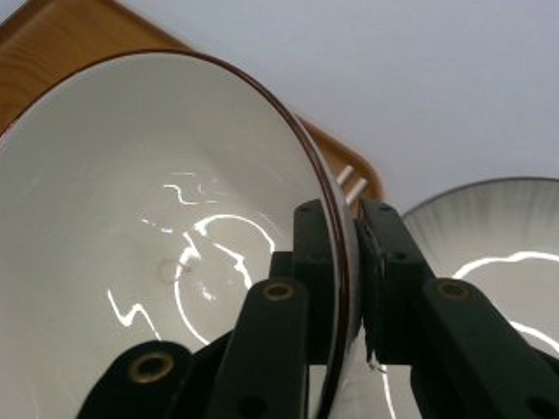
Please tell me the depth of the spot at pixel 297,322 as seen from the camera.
6.2 cm.
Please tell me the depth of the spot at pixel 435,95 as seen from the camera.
23.5 cm.
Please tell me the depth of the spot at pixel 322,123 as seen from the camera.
25.0 cm.
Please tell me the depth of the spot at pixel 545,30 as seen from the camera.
23.0 cm.
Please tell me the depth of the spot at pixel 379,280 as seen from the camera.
7.3 cm.
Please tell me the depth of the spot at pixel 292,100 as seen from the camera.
26.2 cm.
